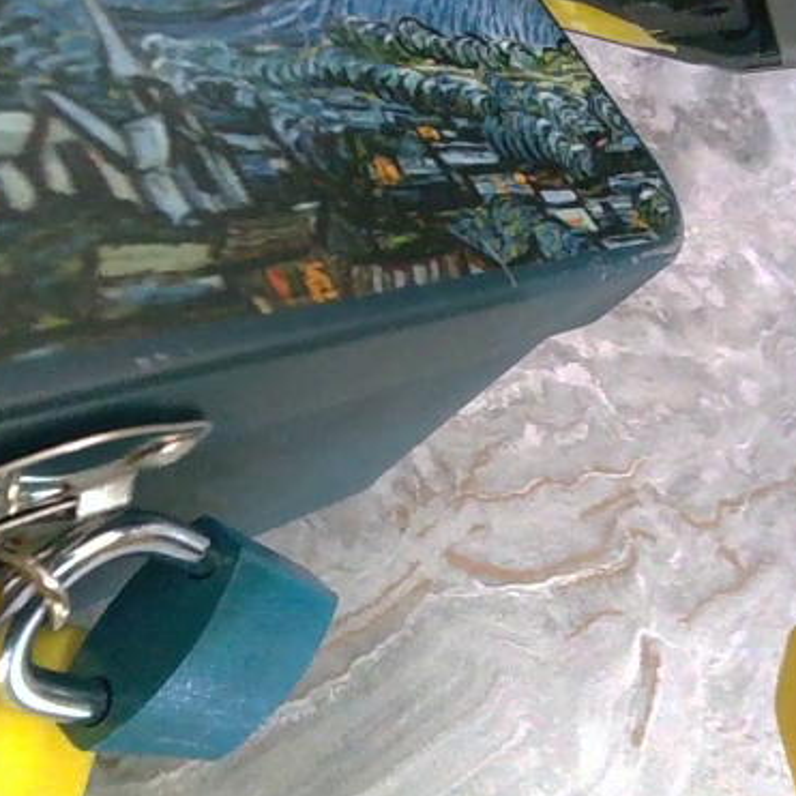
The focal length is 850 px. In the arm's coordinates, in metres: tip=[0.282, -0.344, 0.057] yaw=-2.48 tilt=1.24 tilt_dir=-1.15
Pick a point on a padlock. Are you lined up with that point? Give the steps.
Padlock: at (207, 642)
Where the gripper would land if it went straight down: (279, 762)
Offset right in the picture ≈ -0.027 m
Offset up in the picture ≈ -0.003 m
Picture right, in the arm's axes = (cos(yaw), sin(yaw)) = (cos(-2.48), sin(-2.48)) = (-0.789, -0.614)
Picture up, in the arm's axes = (-sin(yaw), cos(yaw)) = (0.614, -0.789)
Move = offset right · picture right + offset up · picture up = -0.027 · (-0.789, -0.614) + (-0.003) · (0.614, -0.789) = (0.019, 0.019) m
Goal = tip + move = (0.282, -0.344) + (0.019, 0.019) = (0.301, -0.325) m
Distance to move = √(0.019² + 0.019²) = 0.027 m
Lined up (within 0.02 m)? 0.027 ≥ 0.02, so no
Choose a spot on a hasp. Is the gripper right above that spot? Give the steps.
Hasp: at (54, 488)
Where the gripper would land if it went straight down: (279, 762)
Offset right in the picture ≈ -0.047 m
Offset up in the picture ≈ -0.005 m (as if seen from straight overhead; perspective puts the point's pixel above the landing spot)
Picture right, in the arm's axes = (cos(yaw), sin(yaw)) = (cos(-2.48), sin(-2.48)) = (-0.789, -0.614)
Picture up, in the arm's axes = (-sin(yaw), cos(yaw)) = (0.614, -0.789)
Move = offset right · picture right + offset up · picture up = -0.047 · (-0.789, -0.614) + (-0.005) · (0.614, -0.789) = (0.034, 0.033) m
Goal = tip + move = (0.282, -0.344) + (0.034, 0.033) = (0.316, -0.311) m
Distance to move = √(0.034² + 0.033²) = 0.047 m
Lined up (within 0.02 m)? 0.047 ≥ 0.02, so no
